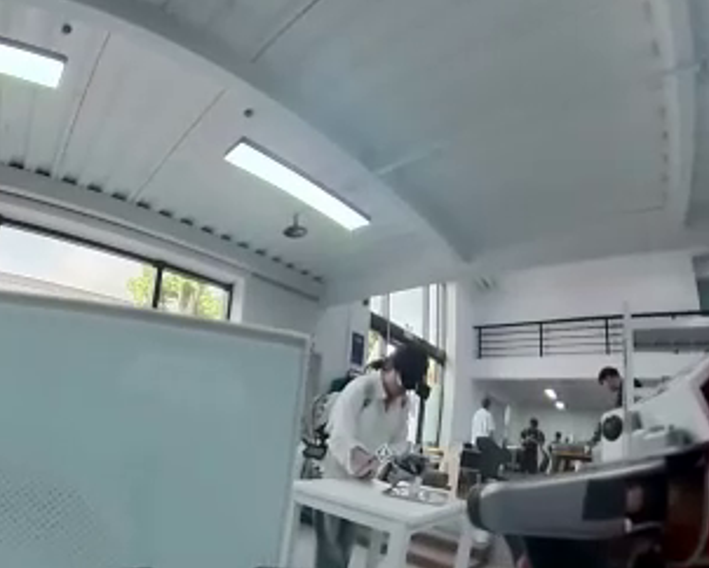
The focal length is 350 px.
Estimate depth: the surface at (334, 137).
228cm
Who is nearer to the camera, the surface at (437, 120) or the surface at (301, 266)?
the surface at (437, 120)
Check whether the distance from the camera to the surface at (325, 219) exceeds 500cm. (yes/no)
no
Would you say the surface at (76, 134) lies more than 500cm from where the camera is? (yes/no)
no
